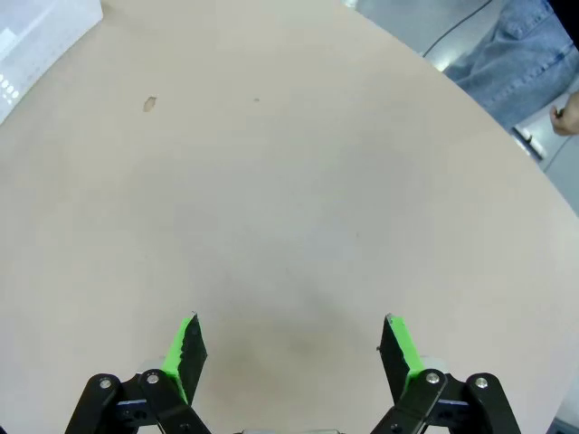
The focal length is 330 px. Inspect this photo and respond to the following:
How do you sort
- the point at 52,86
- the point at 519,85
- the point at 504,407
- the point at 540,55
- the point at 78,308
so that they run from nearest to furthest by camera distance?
the point at 504,407 → the point at 78,308 → the point at 52,86 → the point at 540,55 → the point at 519,85

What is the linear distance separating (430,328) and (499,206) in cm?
15.0

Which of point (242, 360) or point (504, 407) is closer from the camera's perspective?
point (504, 407)

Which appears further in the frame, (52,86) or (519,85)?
(519,85)

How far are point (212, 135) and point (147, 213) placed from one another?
3.30 inches

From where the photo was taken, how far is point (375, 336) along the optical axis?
256 mm

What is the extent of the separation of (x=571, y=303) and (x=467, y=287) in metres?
0.191

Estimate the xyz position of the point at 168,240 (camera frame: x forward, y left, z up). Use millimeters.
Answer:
(244, 95, -10)

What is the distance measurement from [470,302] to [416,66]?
0.820ft

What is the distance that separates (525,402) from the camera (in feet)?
0.876

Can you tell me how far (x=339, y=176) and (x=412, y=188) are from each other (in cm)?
6.9

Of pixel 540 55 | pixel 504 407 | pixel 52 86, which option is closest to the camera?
pixel 504 407

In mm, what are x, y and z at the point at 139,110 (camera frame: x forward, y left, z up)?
(258, 134, 104)

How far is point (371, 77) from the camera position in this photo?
29.8cm

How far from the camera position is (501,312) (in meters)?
0.278

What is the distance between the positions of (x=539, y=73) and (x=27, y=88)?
80.4 cm

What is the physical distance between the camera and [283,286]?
0.252 metres

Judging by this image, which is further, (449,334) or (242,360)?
(449,334)

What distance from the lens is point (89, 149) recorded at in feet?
0.806

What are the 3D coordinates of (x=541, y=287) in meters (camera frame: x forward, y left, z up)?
(0.292, -0.281, -0.066)

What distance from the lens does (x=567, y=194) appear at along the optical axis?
1285 millimetres

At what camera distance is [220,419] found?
0.226 meters

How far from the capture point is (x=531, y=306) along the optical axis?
28.5 centimetres
